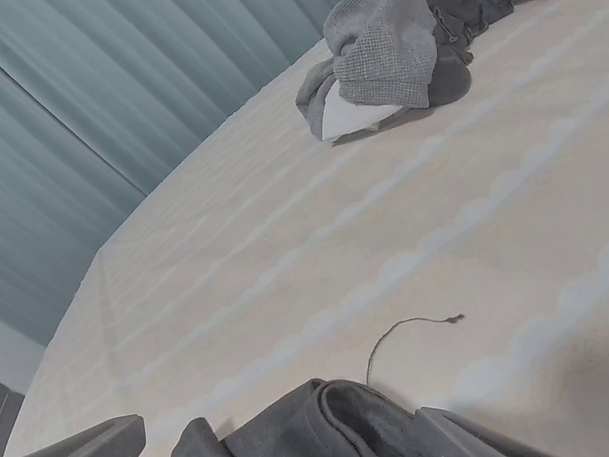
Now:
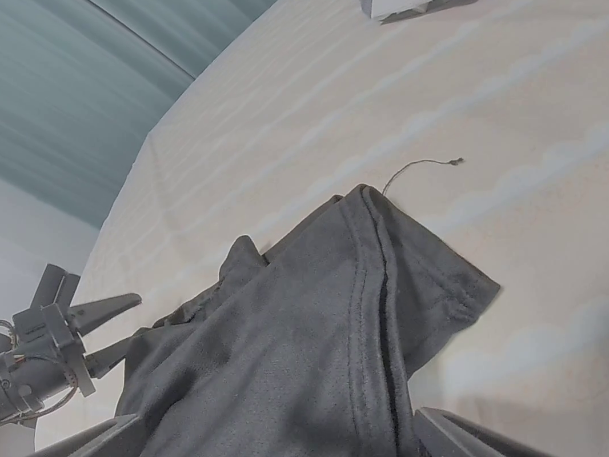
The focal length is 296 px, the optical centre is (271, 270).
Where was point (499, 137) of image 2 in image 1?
[500, 281]
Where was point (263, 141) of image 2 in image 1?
[215, 281]
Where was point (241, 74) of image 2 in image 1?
[190, 197]
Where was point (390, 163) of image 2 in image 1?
[372, 323]
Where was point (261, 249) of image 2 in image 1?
[220, 432]
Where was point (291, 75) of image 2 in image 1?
[241, 203]
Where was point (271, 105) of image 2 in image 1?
[222, 236]
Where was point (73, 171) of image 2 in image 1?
[21, 283]
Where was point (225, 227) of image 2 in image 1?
[177, 385]
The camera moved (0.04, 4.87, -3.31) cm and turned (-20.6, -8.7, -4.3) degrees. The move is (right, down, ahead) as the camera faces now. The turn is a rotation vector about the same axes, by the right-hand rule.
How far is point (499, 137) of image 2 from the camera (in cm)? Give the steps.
In image 1: (500, 281)
Lens distortion: too large to triangulate
Depth by eye ≈ 13.2 cm
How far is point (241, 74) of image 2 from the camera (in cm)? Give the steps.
In image 1: (190, 197)
Lens distortion: too large to triangulate
Depth by eye ≈ 58.1 cm
